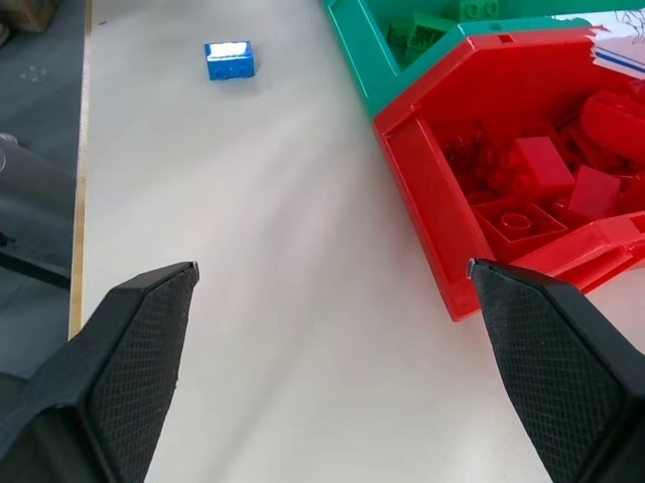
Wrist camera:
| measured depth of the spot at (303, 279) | 0.211 m |
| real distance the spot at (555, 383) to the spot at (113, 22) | 0.369 m |
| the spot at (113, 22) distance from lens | 0.308 m |
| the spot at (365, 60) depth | 0.259 m |
